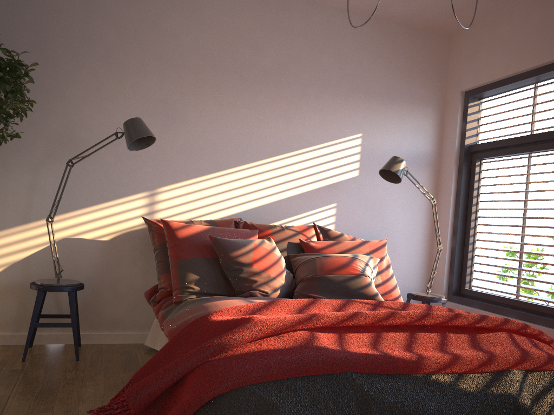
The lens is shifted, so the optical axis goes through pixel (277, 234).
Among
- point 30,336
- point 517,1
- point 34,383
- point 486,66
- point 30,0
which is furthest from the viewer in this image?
point 486,66

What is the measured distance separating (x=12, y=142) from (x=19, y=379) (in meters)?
1.63

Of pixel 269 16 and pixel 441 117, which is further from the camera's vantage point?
pixel 441 117

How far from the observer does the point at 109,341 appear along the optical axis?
3.61 metres

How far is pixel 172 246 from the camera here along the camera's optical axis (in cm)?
316

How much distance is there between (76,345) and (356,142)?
279 centimetres

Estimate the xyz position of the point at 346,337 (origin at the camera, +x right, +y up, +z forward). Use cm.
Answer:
(30, -44, 204)

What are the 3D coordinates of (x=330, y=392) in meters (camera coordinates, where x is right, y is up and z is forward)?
(0.19, -0.57, 1.72)

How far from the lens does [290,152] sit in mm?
4054

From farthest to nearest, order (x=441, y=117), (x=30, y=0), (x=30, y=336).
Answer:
(x=441, y=117), (x=30, y=0), (x=30, y=336)

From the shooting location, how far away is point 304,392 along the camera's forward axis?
5.57ft

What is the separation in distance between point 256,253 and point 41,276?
159cm

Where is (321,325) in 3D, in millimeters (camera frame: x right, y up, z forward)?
(183, -378, 1985)

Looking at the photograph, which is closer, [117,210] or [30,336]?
[30,336]

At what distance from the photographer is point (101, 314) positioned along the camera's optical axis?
3599 millimetres

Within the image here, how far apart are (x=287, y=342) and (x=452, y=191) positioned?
10.1 feet

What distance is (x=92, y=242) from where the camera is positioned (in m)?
3.55

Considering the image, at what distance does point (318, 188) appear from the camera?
4161mm

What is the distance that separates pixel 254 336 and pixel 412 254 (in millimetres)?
2988

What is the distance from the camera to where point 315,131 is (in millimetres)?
4127

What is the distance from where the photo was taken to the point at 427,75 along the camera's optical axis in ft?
14.7

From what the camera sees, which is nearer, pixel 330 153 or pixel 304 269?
pixel 304 269

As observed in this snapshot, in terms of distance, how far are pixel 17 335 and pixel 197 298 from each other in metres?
1.43
